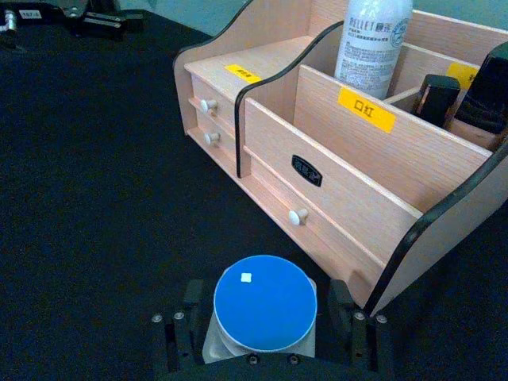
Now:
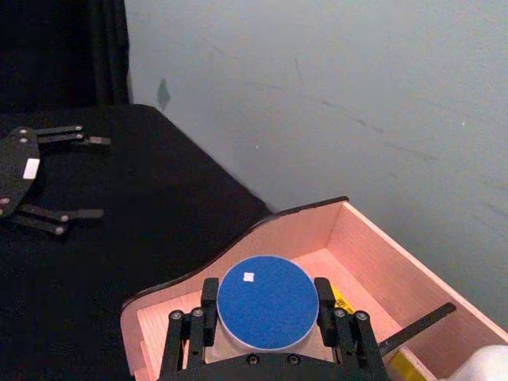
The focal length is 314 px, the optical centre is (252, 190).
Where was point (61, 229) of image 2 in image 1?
[118, 25]
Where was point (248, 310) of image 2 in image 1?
moved
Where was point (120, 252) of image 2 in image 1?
[153, 88]
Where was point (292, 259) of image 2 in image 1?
[283, 40]
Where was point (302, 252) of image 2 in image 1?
[290, 35]
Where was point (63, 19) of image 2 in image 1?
out of view
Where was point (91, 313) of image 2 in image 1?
[145, 116]
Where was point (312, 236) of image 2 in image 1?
[295, 19]
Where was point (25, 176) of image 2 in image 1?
out of view
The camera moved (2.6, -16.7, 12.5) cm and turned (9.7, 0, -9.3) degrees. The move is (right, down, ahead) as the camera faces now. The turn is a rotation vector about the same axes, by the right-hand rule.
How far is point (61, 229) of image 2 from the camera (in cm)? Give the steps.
Same point in image 1: (118, 25)
Lens distortion: small
Without the rotation = (118, 25) rotated by (-9.7, 0, 9.3) degrees = (150, 70)
Parallax in y = 70 − 229 = -159 px
Pixels from centre = 70 − 190 = -120 px
Depth = (focal length × move down − pixels from centre × move ahead) / parallax = (314 × (-16.7) − (-120) × 12.5) / (-159) = (-5243.8 − (-1500)) / (-159) = -3743.8 / (-159) = 23.5 cm
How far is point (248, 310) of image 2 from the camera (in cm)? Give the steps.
Same point in image 1: it moved, so can't triangulate
Depth ≈ 13.7 cm
